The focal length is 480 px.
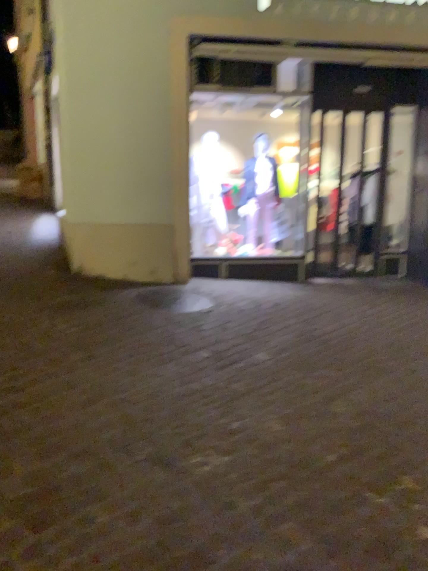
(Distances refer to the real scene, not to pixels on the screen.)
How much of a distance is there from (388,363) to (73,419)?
6.95 ft

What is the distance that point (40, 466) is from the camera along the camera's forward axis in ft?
6.55

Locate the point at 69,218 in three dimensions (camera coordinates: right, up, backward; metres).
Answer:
(-1.46, 0.62, -4.85)

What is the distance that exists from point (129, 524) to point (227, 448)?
62 cm

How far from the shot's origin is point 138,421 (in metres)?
2.38

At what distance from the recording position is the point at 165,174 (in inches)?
193

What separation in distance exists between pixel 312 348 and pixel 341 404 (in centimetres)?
81

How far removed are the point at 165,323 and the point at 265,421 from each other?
60.6 inches

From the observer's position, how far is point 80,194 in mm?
4809

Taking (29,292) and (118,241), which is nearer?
(29,292)

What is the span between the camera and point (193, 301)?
4496 millimetres

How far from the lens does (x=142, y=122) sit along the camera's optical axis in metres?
4.77

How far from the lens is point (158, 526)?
174cm

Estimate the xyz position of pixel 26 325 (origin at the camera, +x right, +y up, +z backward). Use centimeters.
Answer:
(-136, -34, -348)

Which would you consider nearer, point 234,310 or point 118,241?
point 234,310

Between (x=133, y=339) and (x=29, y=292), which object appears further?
(x=29, y=292)

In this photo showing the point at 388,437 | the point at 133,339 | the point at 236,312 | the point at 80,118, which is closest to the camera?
the point at 388,437

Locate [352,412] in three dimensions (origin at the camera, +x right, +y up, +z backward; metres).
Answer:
(0.76, -0.73, -2.62)

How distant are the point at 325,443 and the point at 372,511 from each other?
444 mm

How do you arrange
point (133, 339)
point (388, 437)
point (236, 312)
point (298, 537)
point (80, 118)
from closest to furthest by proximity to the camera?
point (298, 537) < point (388, 437) < point (133, 339) < point (236, 312) < point (80, 118)

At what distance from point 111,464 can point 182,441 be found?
356 mm

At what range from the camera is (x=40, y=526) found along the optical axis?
1.69 metres

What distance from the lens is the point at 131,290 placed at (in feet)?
15.5
